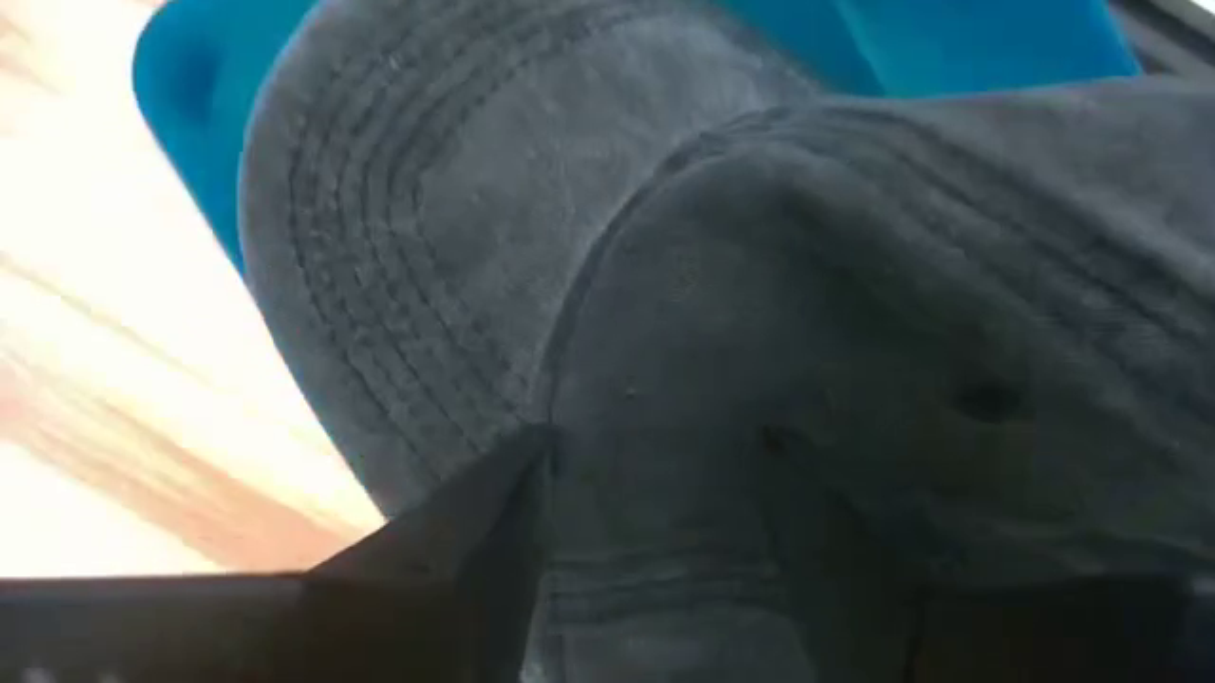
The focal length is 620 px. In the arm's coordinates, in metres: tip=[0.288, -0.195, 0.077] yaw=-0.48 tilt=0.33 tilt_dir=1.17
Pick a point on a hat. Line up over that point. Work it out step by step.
Hat: at (760, 380)
Where the gripper would land: (658, 441)
Gap right in the image ~ 0.020 m
Gap up in the image ~ 0.012 m
Image right, in the arm's axes = (cos(yaw), sin(yaw)) = (cos(-0.48), sin(-0.48)) = (0.887, -0.462)
Image up, in the arm's axes = (-sin(yaw), cos(yaw)) = (0.462, 0.887)
Move = gap right * image right + gap up * image up = 0.020 * (0.887, -0.462) + 0.012 * (0.462, 0.887) = (0.023, 0.001) m
New position = tip + move = (0.288, -0.195) + (0.023, 0.001) = (0.311, -0.194) m
Length of the move = sqrt(0.023**2 + 0.001**2) = 0.023 m
Lined up already (within 0.02 m)? 0.023 >= 0.02, so no
